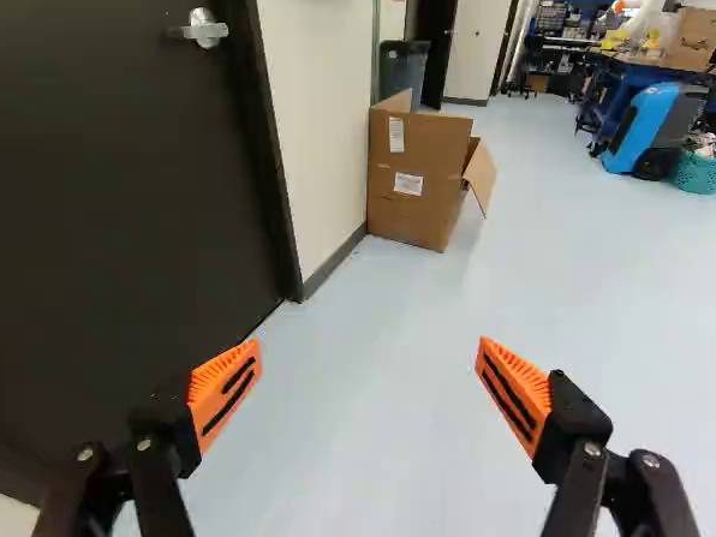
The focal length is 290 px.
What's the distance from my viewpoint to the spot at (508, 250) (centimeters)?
161.4 centimeters.
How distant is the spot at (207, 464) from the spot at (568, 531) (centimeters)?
97.2 centimeters.
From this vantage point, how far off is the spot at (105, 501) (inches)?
3.9 inches.
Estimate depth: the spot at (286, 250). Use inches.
43.4 inches.
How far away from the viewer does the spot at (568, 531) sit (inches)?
2.9 inches.
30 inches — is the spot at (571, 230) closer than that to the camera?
No.
